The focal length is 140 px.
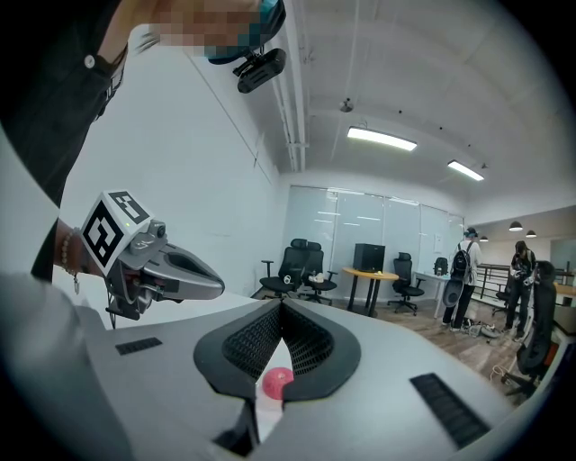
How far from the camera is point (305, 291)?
8.472 ft

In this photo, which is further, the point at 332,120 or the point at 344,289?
the point at 344,289

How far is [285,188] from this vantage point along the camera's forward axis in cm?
293.4

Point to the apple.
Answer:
(275, 382)

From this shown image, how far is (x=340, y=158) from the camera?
9.115 feet

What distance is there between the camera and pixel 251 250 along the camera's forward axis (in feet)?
6.378

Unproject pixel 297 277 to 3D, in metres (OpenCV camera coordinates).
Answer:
(0.159, 0.695, 1.939)

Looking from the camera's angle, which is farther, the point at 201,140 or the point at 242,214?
the point at 242,214

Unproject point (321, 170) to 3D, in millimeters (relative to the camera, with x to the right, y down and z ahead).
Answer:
(782, -1340, 2840)

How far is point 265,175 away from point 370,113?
7.217 feet

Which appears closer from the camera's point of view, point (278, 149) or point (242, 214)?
point (242, 214)

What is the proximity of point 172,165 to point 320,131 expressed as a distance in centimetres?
287.5

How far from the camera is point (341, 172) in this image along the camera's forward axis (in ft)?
9.096

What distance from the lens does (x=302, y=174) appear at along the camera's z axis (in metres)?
2.898

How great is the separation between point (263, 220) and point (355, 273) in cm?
175.6

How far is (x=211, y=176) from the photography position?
959 millimetres

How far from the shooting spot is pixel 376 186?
8.660 ft

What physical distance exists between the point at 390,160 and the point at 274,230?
321.3 centimetres
